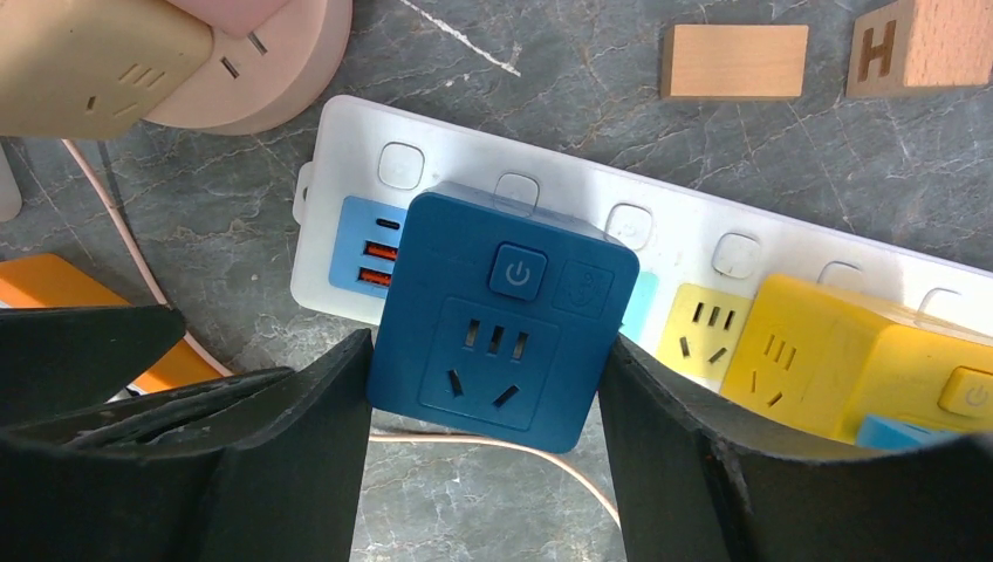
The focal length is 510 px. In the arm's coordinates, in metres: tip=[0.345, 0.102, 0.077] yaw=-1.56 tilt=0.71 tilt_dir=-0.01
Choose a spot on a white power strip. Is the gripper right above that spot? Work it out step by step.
White power strip: at (709, 242)
Going straight down, the gripper lands at: (488, 339)
Gap right in the picture ≈ 0.080 m
Gap up in the picture ≈ 0.025 m
Picture right, in the arm's axes = (cos(yaw), sin(yaw)) = (cos(-1.56), sin(-1.56)) = (0.011, -1.000)
Picture up, in the arm's axes = (-sin(yaw), cos(yaw)) = (1.000, 0.011)
Move = gap right × picture right + gap up × picture up = 0.080 × (0.011, -1.000) + 0.025 × (1.000, 0.011) = (0.026, -0.080) m
Goal = tip + move = (0.345, 0.102) + (0.026, -0.080) = (0.371, 0.022) m
Length of the move = √(0.026² + (-0.080)²) = 0.084 m
Lined up (within 0.02 m)? 0.084 ≥ 0.02, so no
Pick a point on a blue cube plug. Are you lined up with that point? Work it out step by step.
Blue cube plug: at (512, 286)
Going straight down, the gripper lands at: (488, 339)
Gap right in the picture ≈ 0.006 m
Gap up in the picture ≈ 0.021 m
Picture right, in the arm's axes = (cos(yaw), sin(yaw)) = (cos(-1.56), sin(-1.56)) = (0.011, -1.000)
Picture up, in the arm's axes = (-sin(yaw), cos(yaw)) = (1.000, 0.011)
Move = gap right × picture right + gap up × picture up = 0.006 × (0.011, -1.000) + 0.021 × (1.000, 0.011) = (0.021, -0.006) m
Goal = tip + move = (0.345, 0.102) + (0.021, -0.006) = (0.366, 0.096) m
Length of the move = √(0.021² + (-0.006)²) = 0.022 m
Lined up (within 0.02 m)? 0.022 ≥ 0.02, so no
